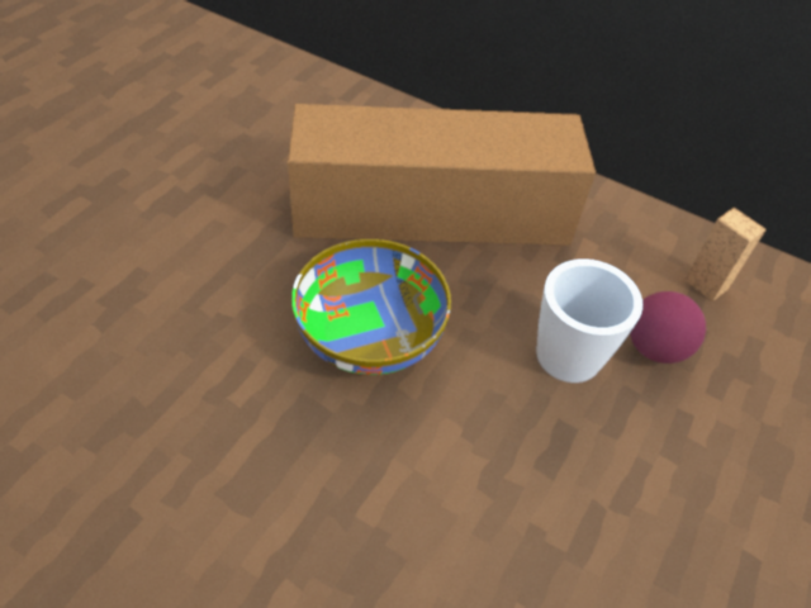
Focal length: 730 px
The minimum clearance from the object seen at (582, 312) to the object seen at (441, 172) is 65 mm.
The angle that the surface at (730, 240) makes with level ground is 90 deg.
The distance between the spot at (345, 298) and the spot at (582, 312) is 144 mm.
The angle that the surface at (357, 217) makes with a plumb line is 0 deg.
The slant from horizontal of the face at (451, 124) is 0 deg.
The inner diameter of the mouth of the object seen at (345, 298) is 87 mm.
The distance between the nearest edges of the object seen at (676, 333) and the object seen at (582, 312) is 11 mm.
